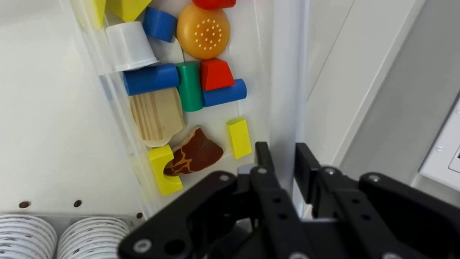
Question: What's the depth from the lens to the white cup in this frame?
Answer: The depth is 27.9 cm.

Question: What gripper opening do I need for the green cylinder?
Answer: My estimate is 2.8 cm.

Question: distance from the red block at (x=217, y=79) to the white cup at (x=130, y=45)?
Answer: Looks like 11.5 cm.

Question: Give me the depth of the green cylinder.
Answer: I'd estimate 33.5 cm.

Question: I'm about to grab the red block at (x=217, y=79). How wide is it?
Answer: About 3.9 cm across.

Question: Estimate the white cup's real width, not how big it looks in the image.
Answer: 4.0 cm

